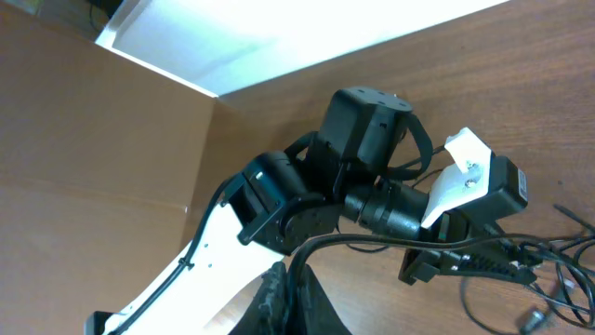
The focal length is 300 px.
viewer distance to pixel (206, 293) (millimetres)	255
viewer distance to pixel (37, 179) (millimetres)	787
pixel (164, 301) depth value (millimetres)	263
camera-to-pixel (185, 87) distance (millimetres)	1058
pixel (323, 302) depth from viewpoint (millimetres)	67
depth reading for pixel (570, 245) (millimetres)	354
